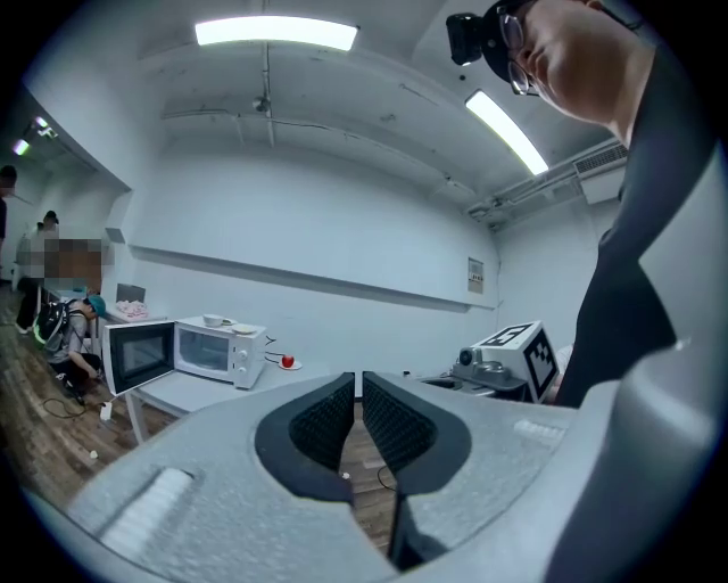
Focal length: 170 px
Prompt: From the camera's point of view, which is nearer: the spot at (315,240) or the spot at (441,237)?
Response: spot at (315,240)

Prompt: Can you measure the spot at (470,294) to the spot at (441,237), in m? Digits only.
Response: 1.04

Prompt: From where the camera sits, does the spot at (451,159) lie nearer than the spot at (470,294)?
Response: Yep.

